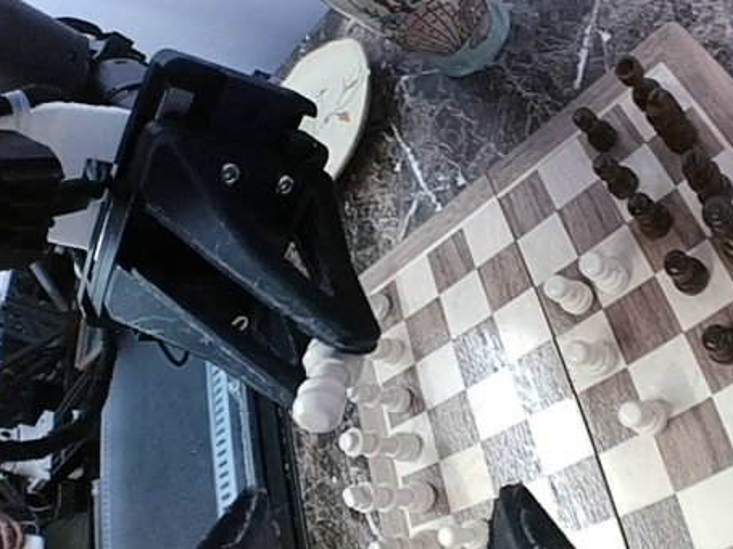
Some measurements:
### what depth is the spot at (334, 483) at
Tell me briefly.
38.1 cm, roughly.

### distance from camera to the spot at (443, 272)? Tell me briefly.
Looks like 32.7 cm.

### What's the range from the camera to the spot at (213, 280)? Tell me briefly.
Somewhere near 16.9 cm.

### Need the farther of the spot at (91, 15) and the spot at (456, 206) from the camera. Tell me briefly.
Looks like the spot at (91, 15).

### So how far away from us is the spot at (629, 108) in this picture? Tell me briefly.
Approximately 25.4 cm.

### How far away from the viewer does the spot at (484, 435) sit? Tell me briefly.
I'd say 27.3 cm.

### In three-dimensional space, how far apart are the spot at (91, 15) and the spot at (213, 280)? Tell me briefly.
64.7 cm or so.

